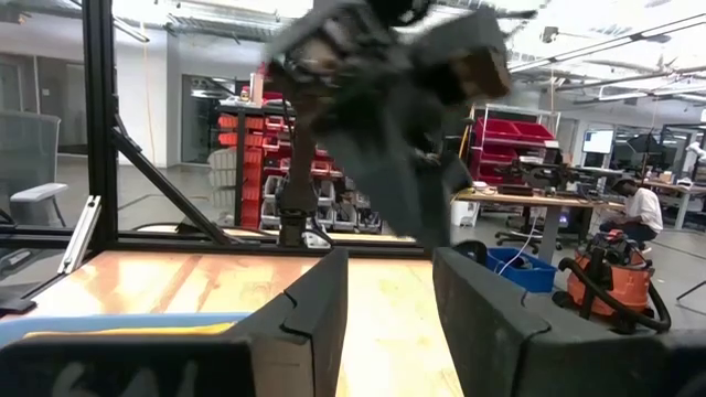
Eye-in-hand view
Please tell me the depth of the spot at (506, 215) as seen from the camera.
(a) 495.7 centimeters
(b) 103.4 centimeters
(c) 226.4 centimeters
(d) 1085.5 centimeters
a
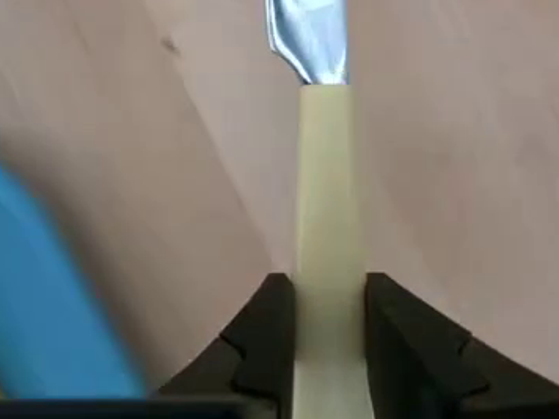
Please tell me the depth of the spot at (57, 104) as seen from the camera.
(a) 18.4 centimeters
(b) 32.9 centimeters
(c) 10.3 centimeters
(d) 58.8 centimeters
a
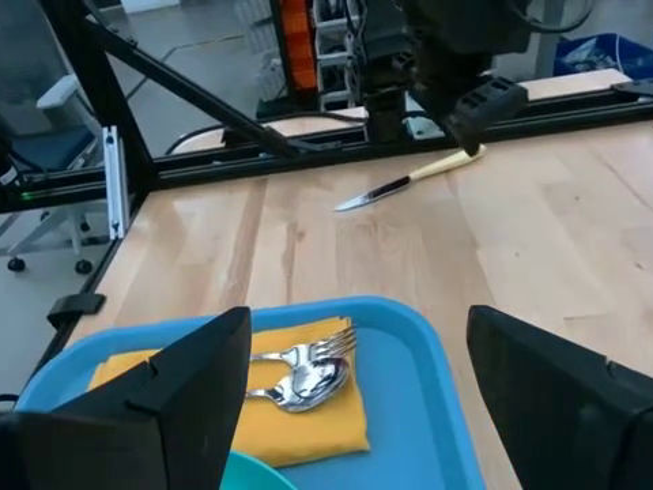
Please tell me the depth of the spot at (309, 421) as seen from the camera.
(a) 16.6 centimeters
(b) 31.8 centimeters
b
